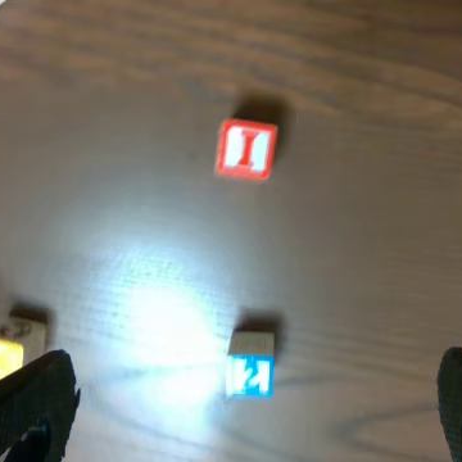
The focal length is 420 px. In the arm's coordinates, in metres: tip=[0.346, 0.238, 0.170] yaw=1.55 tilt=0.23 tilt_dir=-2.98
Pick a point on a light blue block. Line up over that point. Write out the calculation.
Light blue block: pixel (249, 367)
Going straight down, the gripper lands at: (263, 226)
Offset right in the image ≈ -0.007 m
Offset up in the image ≈ -0.086 m
Image right, in the arm's axes = (cos(yaw), sin(yaw)) = (cos(1.55), sin(1.55)) = (0.021, 1.000)
Image up, in the arm's axes = (-sin(yaw), cos(yaw)) = (-1.000, 0.021)
Move = offset right × image right + offset up × image up = -0.007 × (0.021, 1.000) + (-0.086) × (-1.000, 0.021) = (0.086, -0.009) m
Goal = tip + move = (0.346, 0.238) + (0.086, -0.009) = (0.432, 0.229) m
Distance to move = √(0.086² + (-0.009)²) = 0.086 m
Already lined up (within 0.02 m)? 0.086 ≥ 0.02, so no
